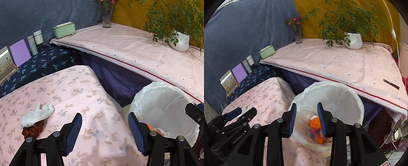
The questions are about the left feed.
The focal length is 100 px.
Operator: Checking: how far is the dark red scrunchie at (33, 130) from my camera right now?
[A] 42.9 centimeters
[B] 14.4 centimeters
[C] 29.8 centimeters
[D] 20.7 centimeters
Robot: D
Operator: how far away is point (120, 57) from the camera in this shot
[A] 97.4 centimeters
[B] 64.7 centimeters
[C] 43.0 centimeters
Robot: C
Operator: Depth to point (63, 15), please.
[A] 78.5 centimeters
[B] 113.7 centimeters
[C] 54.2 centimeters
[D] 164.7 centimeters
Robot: A
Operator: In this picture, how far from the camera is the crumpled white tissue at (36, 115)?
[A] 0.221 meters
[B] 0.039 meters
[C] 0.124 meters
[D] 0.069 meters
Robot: A
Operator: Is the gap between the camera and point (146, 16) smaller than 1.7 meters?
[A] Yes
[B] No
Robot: A
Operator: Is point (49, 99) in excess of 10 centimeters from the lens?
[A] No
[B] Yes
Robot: B
